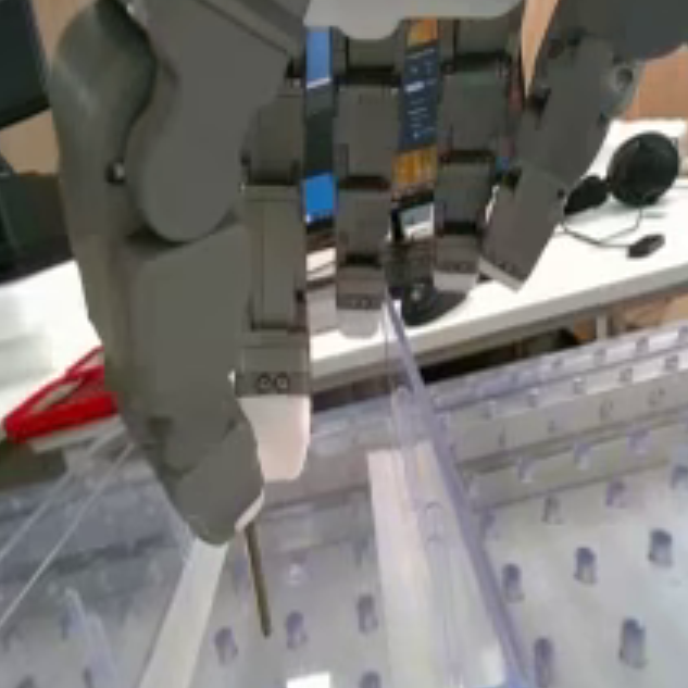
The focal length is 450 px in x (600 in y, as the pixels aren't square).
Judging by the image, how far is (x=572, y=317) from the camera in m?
0.57

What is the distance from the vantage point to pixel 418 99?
0.87 metres

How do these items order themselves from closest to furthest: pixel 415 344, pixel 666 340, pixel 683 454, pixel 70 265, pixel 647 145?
pixel 683 454 → pixel 666 340 → pixel 415 344 → pixel 647 145 → pixel 70 265

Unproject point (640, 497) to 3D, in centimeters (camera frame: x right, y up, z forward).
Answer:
(13.6, -5.3, 20.3)

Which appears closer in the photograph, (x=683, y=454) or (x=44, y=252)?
(x=683, y=454)

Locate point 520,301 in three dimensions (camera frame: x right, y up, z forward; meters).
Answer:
(0.226, 0.041, 0.572)

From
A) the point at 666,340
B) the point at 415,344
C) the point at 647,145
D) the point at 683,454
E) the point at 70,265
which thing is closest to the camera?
the point at 683,454

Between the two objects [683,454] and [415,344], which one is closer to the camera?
[683,454]

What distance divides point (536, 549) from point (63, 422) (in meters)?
0.57

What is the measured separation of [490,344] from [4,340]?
2.810 ft

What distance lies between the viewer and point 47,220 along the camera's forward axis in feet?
3.01

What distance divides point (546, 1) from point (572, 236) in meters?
1.93

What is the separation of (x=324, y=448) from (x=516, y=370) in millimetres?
123

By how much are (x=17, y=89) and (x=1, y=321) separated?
13.74 inches

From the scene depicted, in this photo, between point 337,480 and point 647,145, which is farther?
point 647,145

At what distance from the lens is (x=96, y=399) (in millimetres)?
555

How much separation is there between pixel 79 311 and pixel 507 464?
0.95 m

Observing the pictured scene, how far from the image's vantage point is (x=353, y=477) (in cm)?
24.1

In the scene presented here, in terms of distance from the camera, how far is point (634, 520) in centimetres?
19.6

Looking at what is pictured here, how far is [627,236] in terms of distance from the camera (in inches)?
27.33

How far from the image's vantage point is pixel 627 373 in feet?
0.79

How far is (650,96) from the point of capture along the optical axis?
2.36 meters

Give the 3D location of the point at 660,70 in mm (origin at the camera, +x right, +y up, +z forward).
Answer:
(1673, 1093, 2332)
